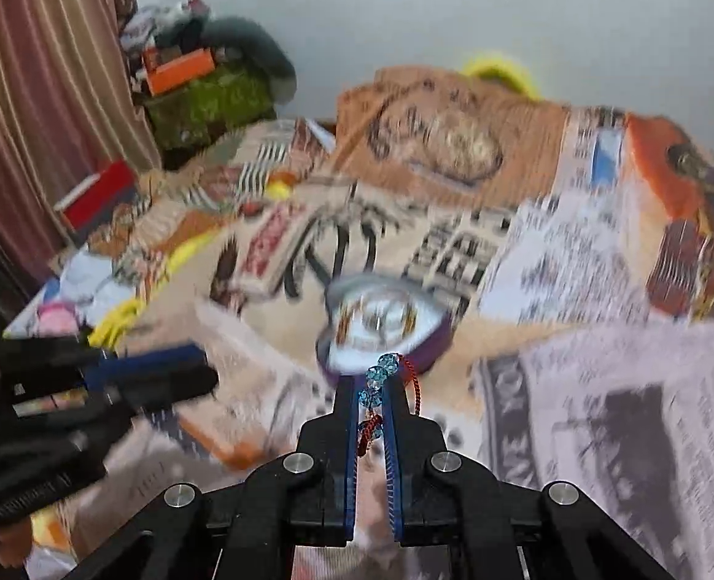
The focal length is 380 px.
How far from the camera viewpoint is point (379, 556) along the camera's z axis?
155 mm

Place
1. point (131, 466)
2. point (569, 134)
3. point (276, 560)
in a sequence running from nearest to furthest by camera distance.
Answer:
point (276, 560)
point (131, 466)
point (569, 134)

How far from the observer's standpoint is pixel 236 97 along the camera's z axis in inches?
57.48

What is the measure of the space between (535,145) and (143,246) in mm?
829

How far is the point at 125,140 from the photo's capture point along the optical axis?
57.21 inches

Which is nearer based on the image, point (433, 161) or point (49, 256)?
point (433, 161)

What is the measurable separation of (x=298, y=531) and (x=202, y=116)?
1640 mm

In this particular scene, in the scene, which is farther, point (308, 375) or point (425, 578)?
point (308, 375)

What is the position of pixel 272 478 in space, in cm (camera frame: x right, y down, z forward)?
(-1.8, 4.0, 7.3)

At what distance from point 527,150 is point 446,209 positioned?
24.4 centimetres

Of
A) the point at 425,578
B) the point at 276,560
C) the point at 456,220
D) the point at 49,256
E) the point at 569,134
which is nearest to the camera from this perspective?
the point at 276,560

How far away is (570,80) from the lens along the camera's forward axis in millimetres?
1030

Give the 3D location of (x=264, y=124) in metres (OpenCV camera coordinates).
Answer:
(-0.288, -0.513, 1.077)

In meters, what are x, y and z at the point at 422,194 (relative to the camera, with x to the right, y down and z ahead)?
(0.094, -0.137, 0.529)

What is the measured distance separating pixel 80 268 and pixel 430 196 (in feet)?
2.58

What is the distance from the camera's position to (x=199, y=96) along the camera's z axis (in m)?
1.31

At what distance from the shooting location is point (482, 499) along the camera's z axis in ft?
0.21

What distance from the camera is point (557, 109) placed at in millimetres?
646

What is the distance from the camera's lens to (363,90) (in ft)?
2.00

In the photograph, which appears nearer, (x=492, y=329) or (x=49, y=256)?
(x=492, y=329)

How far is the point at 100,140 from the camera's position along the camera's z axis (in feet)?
4.51

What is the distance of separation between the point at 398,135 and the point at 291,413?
1.502 ft

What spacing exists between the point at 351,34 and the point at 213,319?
1.43 meters
